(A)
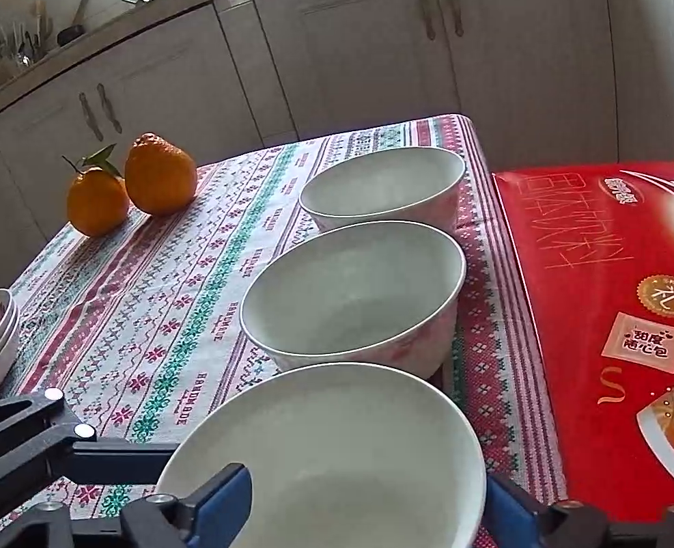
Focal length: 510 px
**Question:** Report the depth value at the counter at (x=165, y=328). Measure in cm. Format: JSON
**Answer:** {"result_cm": 35.8}

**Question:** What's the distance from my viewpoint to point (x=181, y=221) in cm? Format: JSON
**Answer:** {"result_cm": 52.2}

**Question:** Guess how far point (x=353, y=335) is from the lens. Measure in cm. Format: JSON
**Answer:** {"result_cm": 28.1}

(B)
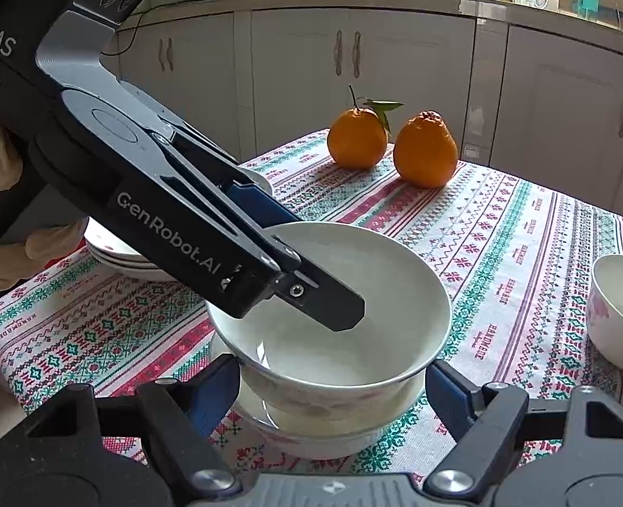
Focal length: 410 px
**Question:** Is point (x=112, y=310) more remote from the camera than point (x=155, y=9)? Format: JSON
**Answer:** {"result": false}

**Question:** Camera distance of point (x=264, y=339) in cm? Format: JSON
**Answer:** {"result_cm": 17.9}

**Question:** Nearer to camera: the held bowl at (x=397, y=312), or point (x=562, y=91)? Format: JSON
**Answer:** {"result": "held bowl at (x=397, y=312)"}

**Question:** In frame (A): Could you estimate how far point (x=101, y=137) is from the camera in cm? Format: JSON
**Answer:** {"result_cm": 119.5}

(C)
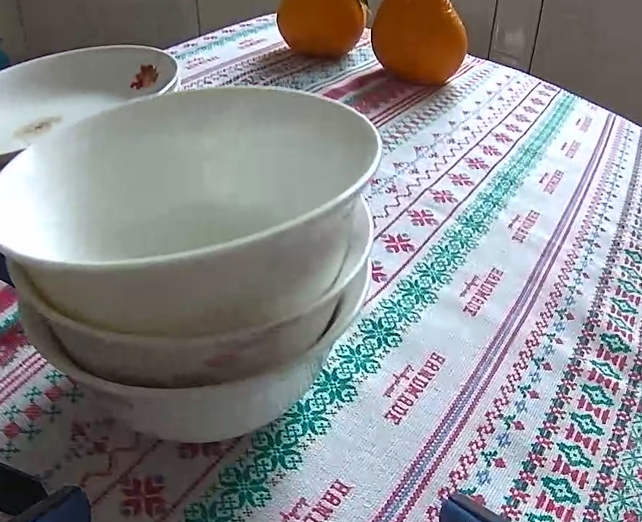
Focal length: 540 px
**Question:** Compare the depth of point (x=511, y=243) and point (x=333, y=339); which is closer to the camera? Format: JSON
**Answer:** {"result": "point (x=333, y=339)"}

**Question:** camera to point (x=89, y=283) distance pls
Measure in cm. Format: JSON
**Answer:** {"result_cm": 10.5}

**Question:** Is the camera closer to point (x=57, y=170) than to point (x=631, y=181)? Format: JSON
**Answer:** {"result": true}

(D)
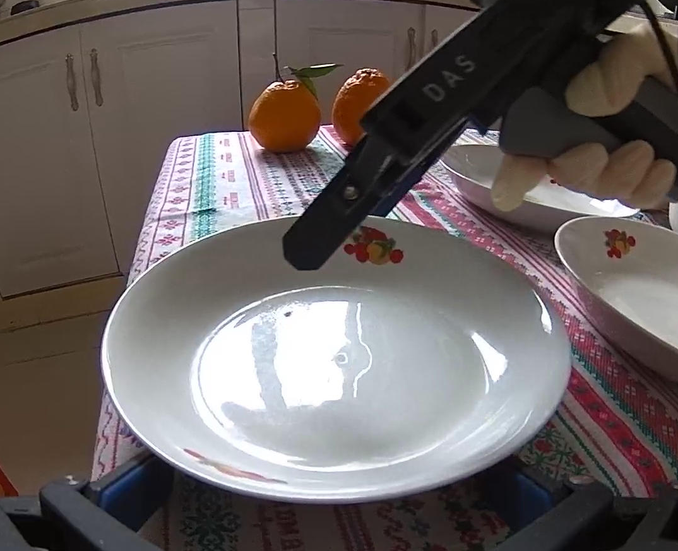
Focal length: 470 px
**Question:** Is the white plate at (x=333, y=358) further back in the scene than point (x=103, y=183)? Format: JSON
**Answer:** {"result": false}

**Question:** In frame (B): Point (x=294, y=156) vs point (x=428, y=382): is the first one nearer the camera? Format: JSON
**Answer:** {"result": false}

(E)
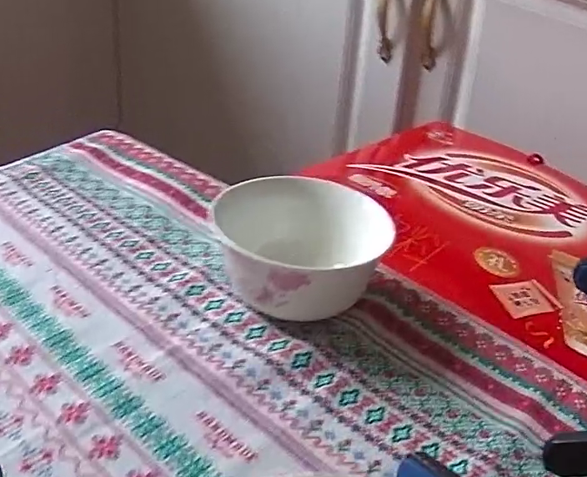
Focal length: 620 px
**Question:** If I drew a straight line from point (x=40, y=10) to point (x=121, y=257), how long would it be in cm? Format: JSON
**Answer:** {"result_cm": 82.7}

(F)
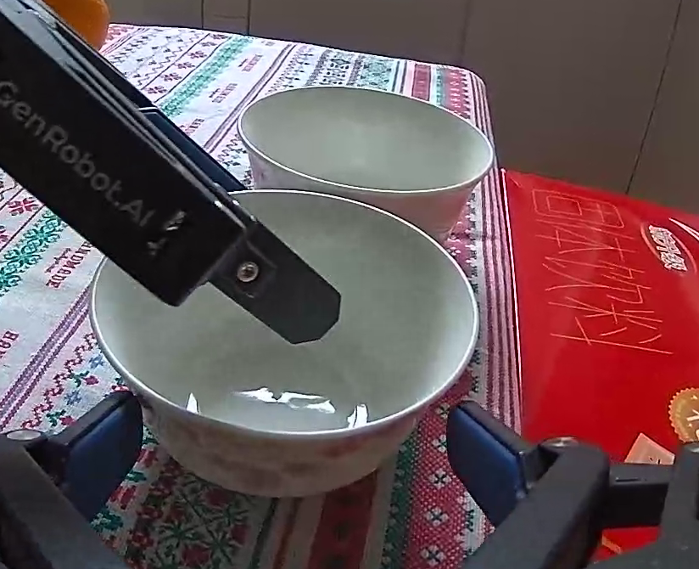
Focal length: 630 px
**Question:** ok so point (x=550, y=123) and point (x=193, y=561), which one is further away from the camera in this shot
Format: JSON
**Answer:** {"result": "point (x=550, y=123)"}

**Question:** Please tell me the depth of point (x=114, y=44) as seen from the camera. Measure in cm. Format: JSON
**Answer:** {"result_cm": 49.7}

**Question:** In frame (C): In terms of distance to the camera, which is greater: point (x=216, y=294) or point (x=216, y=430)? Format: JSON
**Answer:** {"result": "point (x=216, y=430)"}

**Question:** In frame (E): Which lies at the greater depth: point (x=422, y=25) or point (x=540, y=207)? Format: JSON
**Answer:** {"result": "point (x=422, y=25)"}

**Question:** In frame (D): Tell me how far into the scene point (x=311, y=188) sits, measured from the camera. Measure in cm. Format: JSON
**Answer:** {"result_cm": 40.2}

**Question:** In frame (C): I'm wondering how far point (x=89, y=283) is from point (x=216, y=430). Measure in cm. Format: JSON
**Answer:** {"result_cm": 6.8}

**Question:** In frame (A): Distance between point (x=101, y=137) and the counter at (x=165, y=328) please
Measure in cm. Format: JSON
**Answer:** {"result_cm": 105.0}

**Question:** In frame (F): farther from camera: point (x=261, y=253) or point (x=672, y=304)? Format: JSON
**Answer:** {"result": "point (x=672, y=304)"}

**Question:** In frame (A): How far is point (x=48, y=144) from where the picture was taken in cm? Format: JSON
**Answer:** {"result_cm": 120.1}

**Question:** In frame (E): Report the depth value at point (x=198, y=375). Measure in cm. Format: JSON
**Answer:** {"result_cm": 32.7}

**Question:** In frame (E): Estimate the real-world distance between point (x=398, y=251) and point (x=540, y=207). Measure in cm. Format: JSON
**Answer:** {"result_cm": 19.7}

